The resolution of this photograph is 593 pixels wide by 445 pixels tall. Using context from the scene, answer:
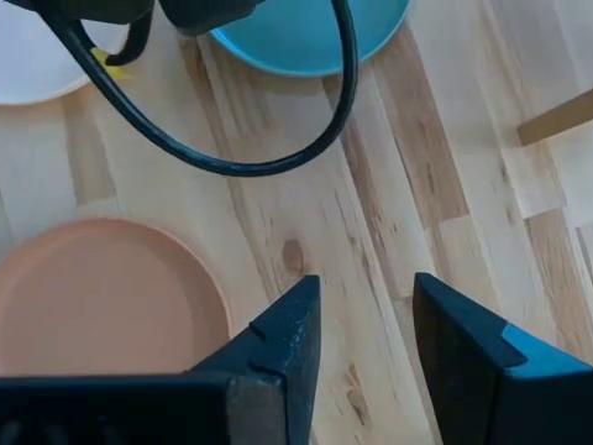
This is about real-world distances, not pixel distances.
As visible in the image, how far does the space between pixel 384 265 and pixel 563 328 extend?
0.167m

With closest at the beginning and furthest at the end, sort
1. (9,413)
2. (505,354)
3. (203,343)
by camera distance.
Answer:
1. (9,413)
2. (505,354)
3. (203,343)

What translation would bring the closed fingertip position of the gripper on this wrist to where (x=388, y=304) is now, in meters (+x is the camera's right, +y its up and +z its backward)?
(0.056, -0.049, -0.217)

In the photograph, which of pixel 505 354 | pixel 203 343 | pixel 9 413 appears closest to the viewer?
pixel 9 413

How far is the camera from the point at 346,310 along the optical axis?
32.4cm

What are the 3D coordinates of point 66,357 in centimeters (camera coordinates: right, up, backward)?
(-17.5, -10.3, -32.0)

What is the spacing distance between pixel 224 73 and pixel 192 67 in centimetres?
2.6

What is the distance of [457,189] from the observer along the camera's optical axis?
1.081 ft

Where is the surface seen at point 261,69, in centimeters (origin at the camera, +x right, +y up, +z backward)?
(-2.7, 12.1, -32.1)

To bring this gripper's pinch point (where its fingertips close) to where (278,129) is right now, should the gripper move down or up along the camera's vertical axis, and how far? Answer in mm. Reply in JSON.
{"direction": "up", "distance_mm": 95}

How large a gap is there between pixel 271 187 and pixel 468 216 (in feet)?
0.550

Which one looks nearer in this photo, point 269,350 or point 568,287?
point 269,350

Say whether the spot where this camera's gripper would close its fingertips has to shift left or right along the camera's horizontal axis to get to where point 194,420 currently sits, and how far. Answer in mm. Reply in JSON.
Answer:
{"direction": "left", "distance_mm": 29}

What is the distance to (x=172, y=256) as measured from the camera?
320 millimetres

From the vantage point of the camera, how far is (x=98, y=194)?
326 mm

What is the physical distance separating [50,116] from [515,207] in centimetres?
38.7

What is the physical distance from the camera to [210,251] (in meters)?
0.325

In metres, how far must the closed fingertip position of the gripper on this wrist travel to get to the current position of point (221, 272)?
0.231

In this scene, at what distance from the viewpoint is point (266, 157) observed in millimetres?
329

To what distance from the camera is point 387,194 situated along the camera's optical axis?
0.329 meters

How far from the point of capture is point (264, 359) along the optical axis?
6.3 cm

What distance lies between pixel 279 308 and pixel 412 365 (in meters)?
0.277

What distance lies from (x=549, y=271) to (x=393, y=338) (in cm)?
14.8

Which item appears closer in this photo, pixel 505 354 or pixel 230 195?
pixel 505 354

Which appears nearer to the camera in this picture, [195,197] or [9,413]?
[9,413]

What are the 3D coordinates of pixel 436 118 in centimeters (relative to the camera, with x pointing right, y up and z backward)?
(12.0, 8.9, -33.2)

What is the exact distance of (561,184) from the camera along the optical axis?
1.083 ft
